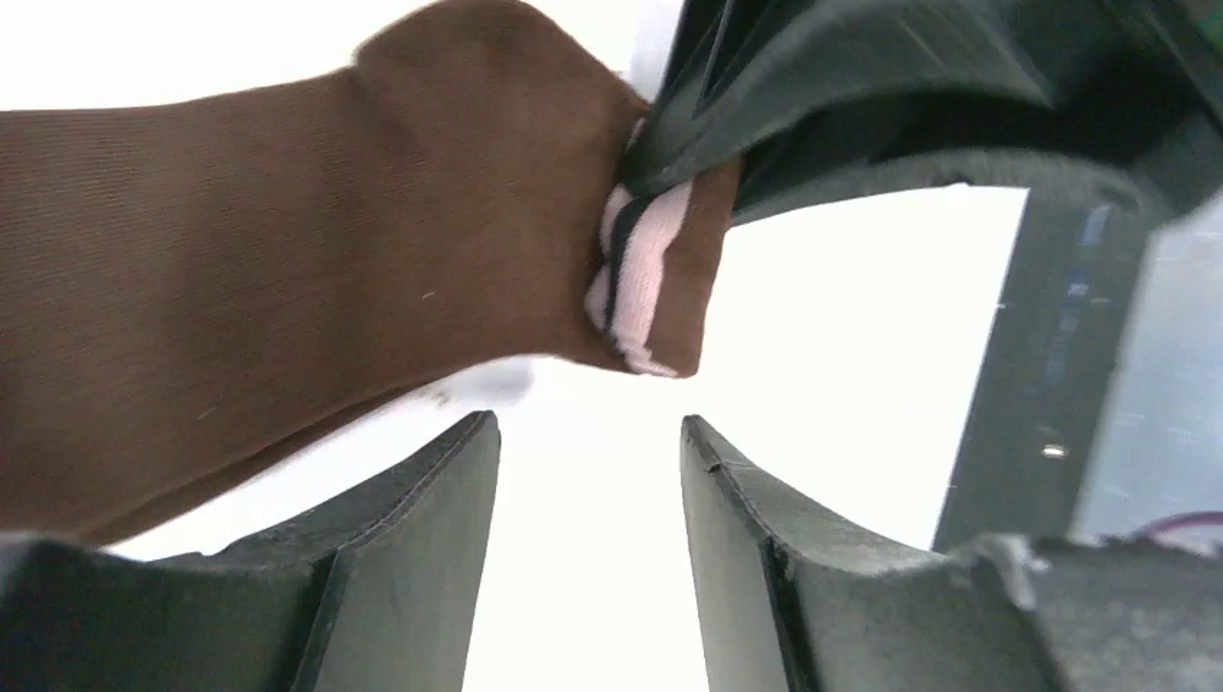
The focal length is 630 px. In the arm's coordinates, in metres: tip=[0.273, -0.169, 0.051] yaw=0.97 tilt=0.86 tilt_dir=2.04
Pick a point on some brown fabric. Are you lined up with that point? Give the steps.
Brown fabric: at (290, 245)
Spot straight below the gripper: (522, 389)
Gap right in the image ≈ -0.060 m
Gap up in the image ≈ 0.043 m
Image right, in the arm's axes = (cos(yaw), sin(yaw)) = (cos(0.97), sin(0.97)) = (0.565, 0.825)
Image up, in the arm's axes = (-sin(yaw), cos(yaw)) = (-0.825, 0.565)
Move = gap right * image right + gap up * image up = -0.060 * (0.565, 0.825) + 0.043 * (-0.825, 0.565) = (-0.069, -0.025) m
Goal = tip + move = (0.273, -0.169) + (-0.069, -0.025) = (0.204, -0.194) m
Length of the move = sqrt((-0.069)^2 + (-0.025)^2) = 0.073 m
Lined up (within 0.02 m)? 0.073 >= 0.02, so no
